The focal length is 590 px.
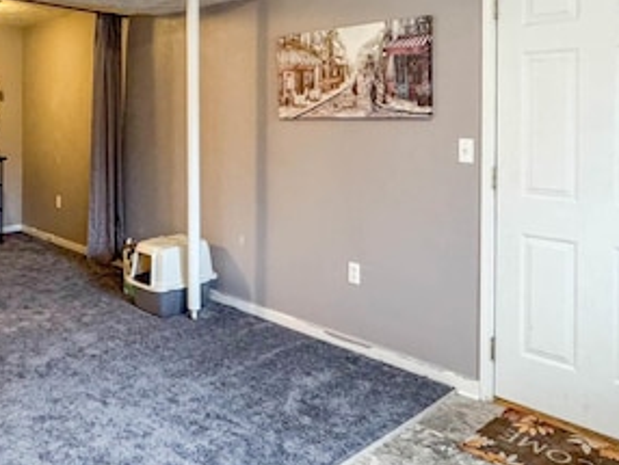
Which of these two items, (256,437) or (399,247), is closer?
(256,437)

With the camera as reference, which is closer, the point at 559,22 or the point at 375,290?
the point at 559,22

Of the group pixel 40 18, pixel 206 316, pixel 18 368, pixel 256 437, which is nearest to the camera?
pixel 256 437

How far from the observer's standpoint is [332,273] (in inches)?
141

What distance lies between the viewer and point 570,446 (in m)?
2.67

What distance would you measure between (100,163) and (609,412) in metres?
3.96

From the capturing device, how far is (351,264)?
3.48m

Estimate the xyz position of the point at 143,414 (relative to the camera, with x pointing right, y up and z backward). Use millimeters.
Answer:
(-753, -798, -2635)

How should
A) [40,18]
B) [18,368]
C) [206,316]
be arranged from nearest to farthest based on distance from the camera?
[18,368]
[206,316]
[40,18]

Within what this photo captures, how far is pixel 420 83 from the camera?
3018 millimetres

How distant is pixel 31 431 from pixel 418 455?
158cm

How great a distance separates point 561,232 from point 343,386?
124 cm

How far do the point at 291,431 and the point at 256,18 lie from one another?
8.26 ft

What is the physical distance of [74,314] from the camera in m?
3.85

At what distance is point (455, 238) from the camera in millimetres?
3053

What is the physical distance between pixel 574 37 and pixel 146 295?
9.49 feet

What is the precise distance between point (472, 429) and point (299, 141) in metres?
1.81

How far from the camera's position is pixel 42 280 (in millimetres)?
4599

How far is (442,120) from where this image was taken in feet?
9.83

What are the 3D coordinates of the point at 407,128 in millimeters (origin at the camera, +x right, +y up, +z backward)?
(491, 555, -3124)

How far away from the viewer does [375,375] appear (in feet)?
10.5

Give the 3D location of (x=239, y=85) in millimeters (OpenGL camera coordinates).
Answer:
(-494, 1011, -3889)
